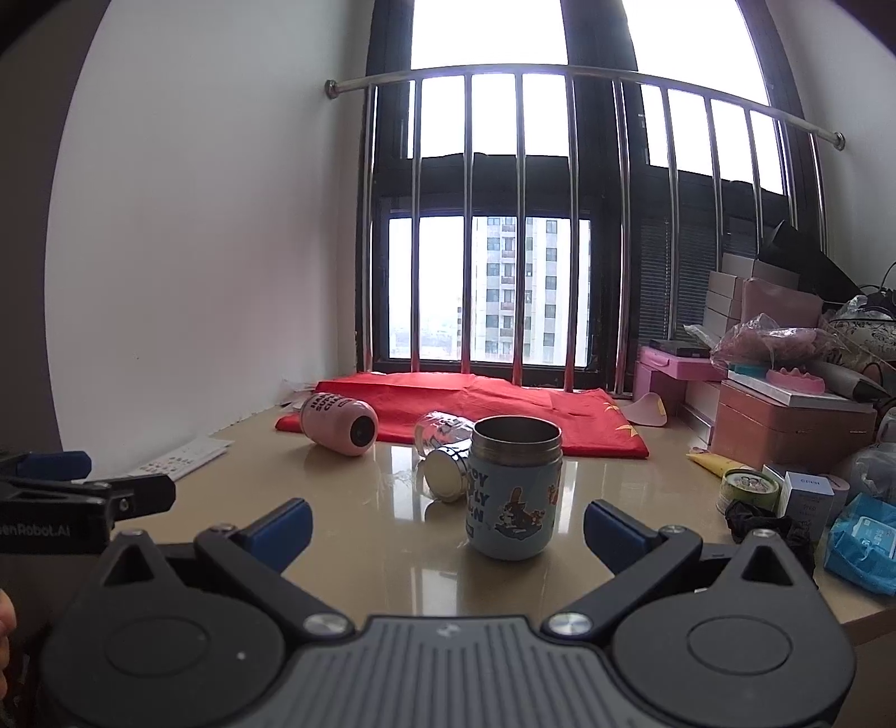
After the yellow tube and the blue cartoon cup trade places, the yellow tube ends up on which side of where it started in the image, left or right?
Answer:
left
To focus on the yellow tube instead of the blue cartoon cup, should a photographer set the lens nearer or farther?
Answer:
farther
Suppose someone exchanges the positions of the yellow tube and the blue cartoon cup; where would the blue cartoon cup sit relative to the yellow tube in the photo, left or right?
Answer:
right
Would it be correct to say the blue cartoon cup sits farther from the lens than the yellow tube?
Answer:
no
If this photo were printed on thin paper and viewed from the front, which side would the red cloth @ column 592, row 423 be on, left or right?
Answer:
right
